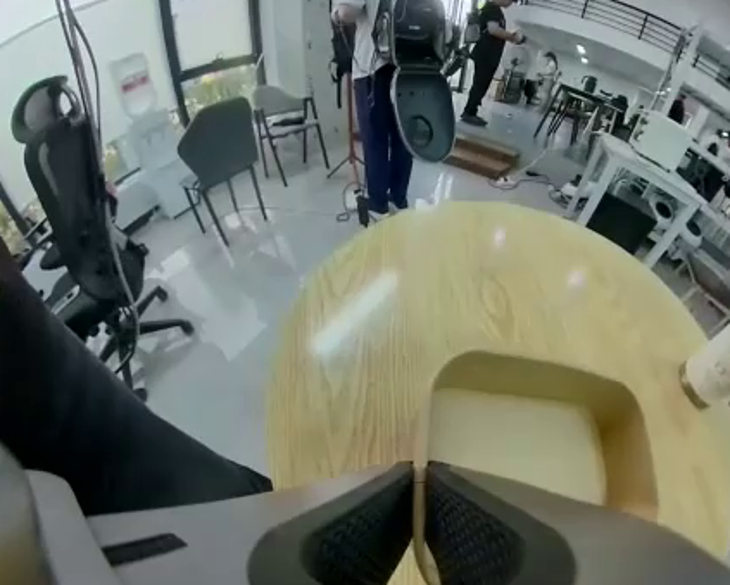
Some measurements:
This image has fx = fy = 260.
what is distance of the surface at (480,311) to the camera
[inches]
9.4 inches
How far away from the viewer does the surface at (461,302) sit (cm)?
24.7 centimetres
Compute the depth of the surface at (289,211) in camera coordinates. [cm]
185.6 centimetres
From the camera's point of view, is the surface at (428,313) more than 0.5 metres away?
nope
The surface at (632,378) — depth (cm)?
16.6 centimetres
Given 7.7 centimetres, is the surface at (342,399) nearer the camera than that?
nope
